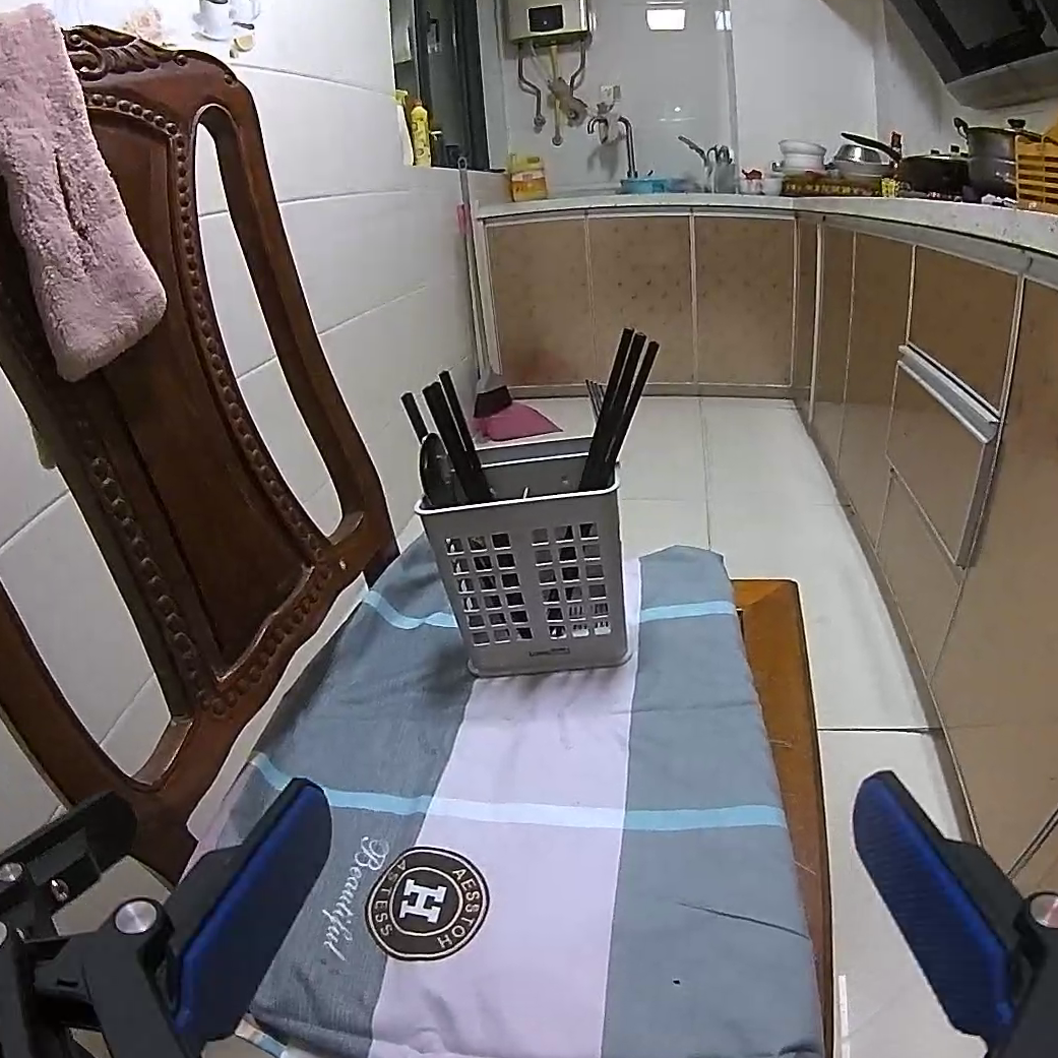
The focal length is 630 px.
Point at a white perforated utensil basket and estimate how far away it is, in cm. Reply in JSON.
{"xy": [530, 565], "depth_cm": 44.4}
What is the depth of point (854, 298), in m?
1.282
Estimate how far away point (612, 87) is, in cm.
195.7
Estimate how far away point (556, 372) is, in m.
2.329
